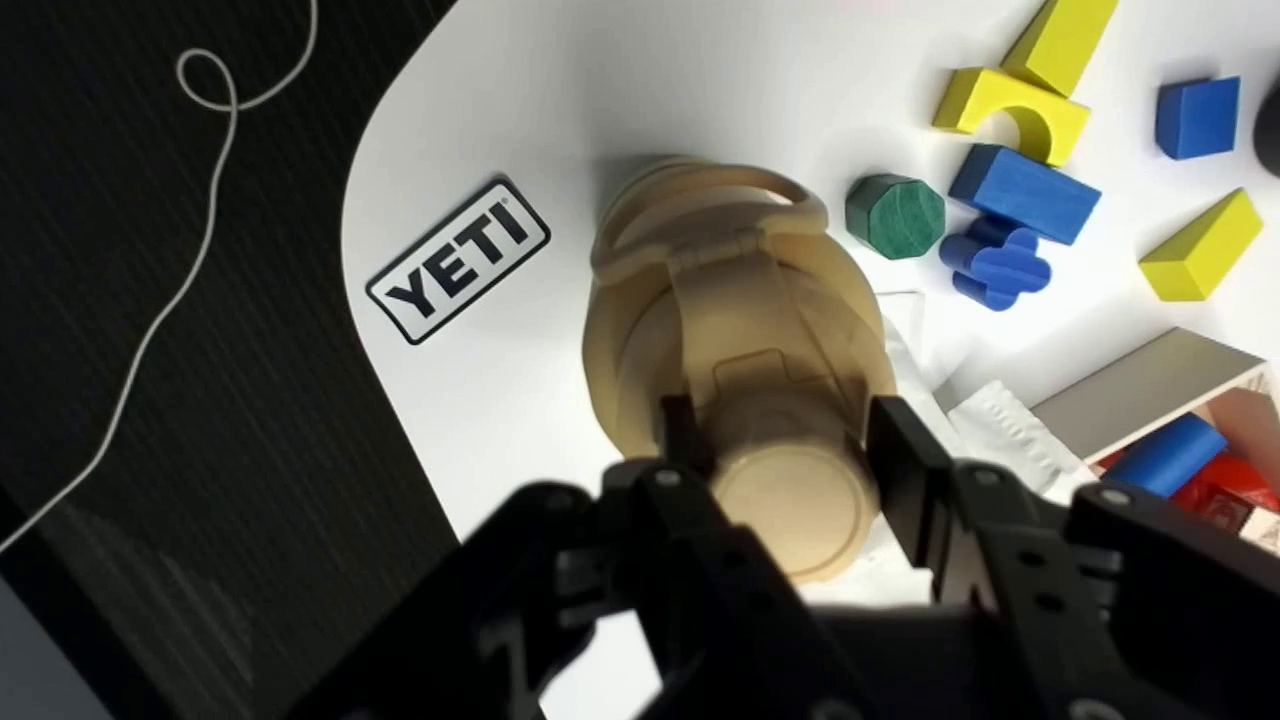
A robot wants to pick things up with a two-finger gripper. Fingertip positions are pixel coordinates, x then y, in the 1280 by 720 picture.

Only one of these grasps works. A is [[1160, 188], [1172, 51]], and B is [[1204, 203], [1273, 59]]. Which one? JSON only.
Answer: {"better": "A", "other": "slips"}

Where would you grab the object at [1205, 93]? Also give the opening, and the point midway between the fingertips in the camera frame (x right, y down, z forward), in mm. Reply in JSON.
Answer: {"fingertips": [[1162, 191], [1234, 46]], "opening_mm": 74, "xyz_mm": [288, -127, 384]}

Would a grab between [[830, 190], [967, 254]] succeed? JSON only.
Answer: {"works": false, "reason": "blocked"}

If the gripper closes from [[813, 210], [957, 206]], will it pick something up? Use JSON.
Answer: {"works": true}

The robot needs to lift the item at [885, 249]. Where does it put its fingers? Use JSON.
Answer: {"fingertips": [[857, 264], [913, 155]]}

